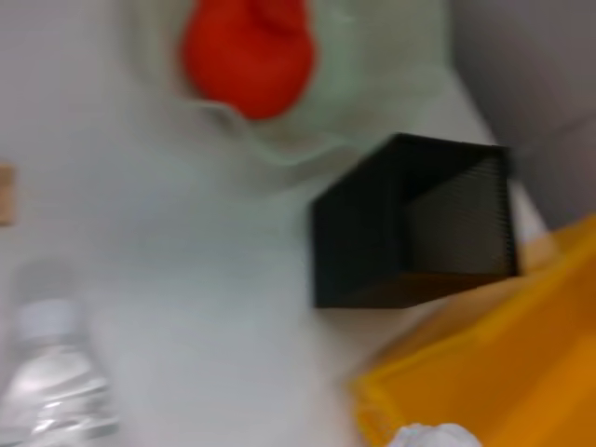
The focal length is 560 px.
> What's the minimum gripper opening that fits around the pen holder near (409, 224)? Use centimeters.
Best guess: 12.3 centimeters.
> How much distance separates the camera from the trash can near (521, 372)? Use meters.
Approximately 0.402 meters.
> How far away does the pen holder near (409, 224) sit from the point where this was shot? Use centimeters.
It's roughly 39.0 centimeters from the lens.
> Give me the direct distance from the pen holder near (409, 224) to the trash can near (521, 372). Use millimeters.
Straight line: 132 millimeters.
